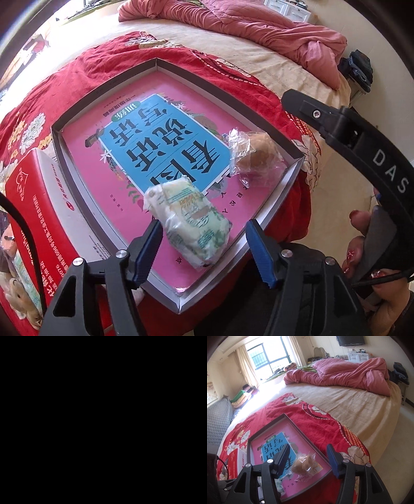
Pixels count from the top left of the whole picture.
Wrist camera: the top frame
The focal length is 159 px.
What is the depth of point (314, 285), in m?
0.059
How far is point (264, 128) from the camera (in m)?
0.194
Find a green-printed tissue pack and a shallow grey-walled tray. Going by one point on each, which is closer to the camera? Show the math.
Green-printed tissue pack: pixel (187, 223), depth ~ 12.2 cm
Shallow grey-walled tray: pixel (108, 85), depth ~ 19.5 cm
Depths: 12.2 < 19.5
Closer to the camera: green-printed tissue pack
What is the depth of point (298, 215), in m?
0.198
